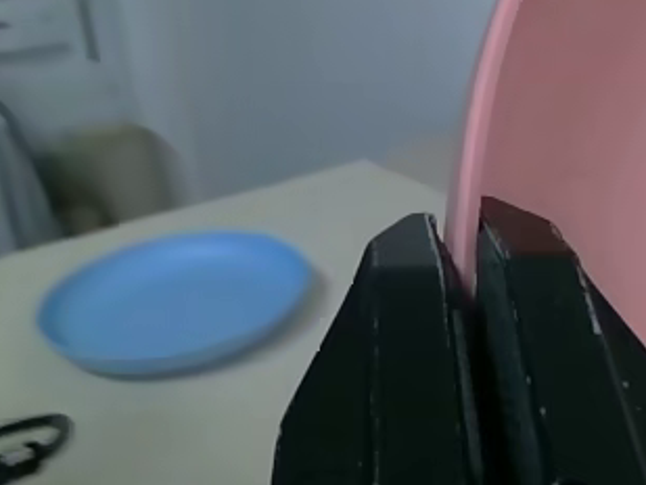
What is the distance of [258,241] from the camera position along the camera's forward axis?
2.221 ft

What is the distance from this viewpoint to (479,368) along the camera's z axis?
77mm

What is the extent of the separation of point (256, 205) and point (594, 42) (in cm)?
71.4

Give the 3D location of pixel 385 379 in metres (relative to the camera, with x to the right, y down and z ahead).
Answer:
(0.005, 0.011, 0.067)

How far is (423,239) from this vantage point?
0.08 meters

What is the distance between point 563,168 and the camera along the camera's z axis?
10.9 centimetres

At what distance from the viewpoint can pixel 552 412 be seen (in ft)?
0.21

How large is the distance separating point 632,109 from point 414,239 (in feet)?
0.18

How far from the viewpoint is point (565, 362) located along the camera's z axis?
0.218 feet

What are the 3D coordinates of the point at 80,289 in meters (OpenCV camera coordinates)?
(-0.186, 0.035, 0.653)

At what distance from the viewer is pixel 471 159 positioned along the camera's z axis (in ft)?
0.28

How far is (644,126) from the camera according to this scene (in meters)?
0.12

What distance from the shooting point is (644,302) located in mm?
118

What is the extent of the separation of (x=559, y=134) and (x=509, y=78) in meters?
0.01

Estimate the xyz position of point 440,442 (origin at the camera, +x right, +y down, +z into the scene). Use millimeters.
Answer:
(9, 15, 62)
